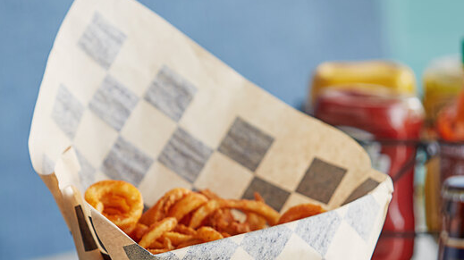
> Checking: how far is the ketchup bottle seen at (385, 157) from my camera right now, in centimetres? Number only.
80.7
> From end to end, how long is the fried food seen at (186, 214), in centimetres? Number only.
13.5
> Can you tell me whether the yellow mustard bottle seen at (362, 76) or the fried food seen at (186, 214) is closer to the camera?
fried food
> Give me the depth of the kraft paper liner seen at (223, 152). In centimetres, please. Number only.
71.2
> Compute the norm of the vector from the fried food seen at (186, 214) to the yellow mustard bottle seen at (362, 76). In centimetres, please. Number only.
40.2
